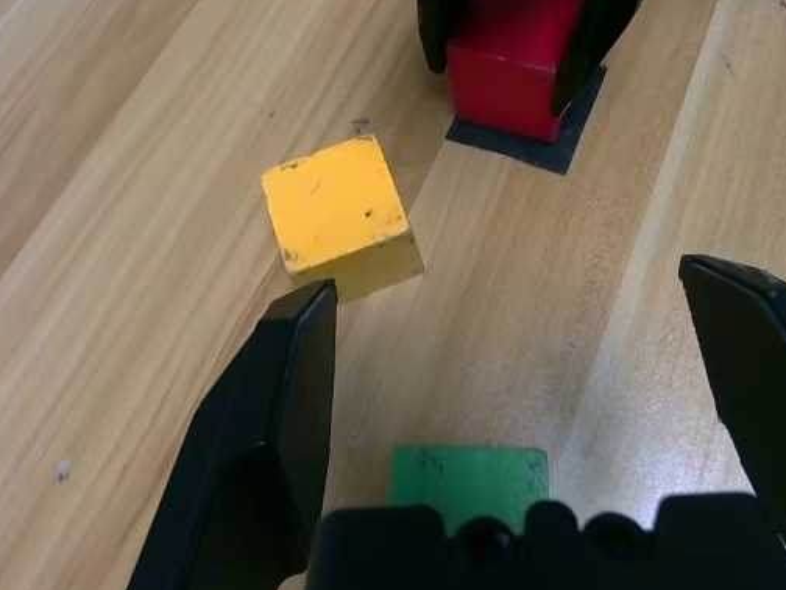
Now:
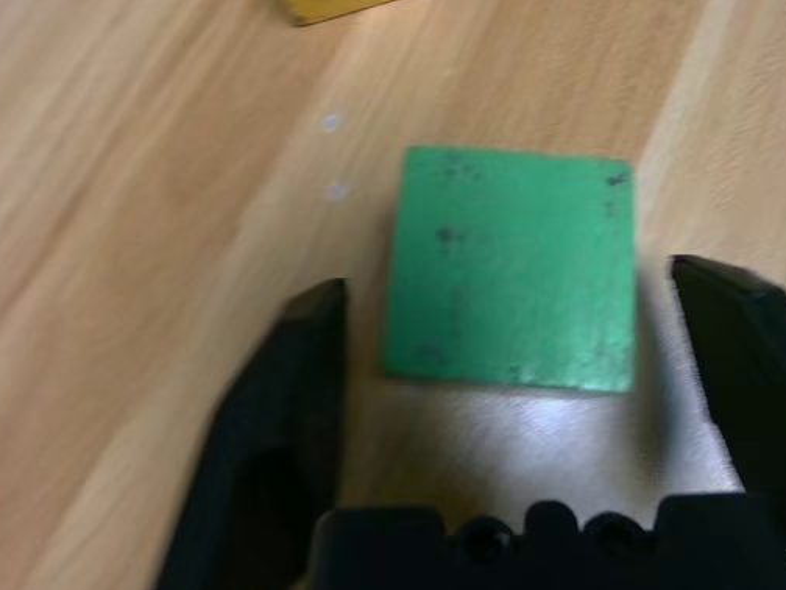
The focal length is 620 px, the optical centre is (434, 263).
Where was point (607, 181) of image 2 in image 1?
[529, 463]
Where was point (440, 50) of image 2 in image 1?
[427, 319]
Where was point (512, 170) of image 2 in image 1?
[463, 459]
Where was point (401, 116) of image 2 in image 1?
[400, 374]
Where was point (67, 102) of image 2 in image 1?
[161, 378]
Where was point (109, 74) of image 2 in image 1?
[190, 354]
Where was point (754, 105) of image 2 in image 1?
[667, 346]
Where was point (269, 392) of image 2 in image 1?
on the gripper
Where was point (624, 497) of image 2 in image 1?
out of view
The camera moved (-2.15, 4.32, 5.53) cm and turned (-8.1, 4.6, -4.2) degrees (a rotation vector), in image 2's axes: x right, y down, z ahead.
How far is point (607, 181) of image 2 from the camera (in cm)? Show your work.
Match in image 1: (529, 463)
Lens distortion: small
Corrected for the turn = (529, 463) rotated by (8.1, -4.6, 4.2) degrees = (465, 373)
Parallax in y = 373 - 181 = 192 px
Pixels from centre = 373 - 263 = 110 px
Depth = (focal length * move down - pixels from centre * move ahead) / parallax = (620 * 4.32 - 110 * 5.53) / 192 = (2678.4 - 608.3) / 192 = 2070.1 / 192 = 10.8 cm
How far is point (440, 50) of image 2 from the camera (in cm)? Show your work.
Match in image 1: (427, 319)
Lens distortion: small
Corrected for the turn = (427, 319) rotated by (8.1, -4.6, 4.2) degrees = (376, 229)
Parallax in y = 229 - 50 = 179 px
Pixels from centre = 229 - 263 = -34 px
Depth = (focal length * move down - pixels from centre * move ahead) / parallax = (620 * 4.32 - (-34) * 5.53) / 179 = (2678.4 - (-188.02)) / 179 = 2866.42 / 179 = 16.0 cm
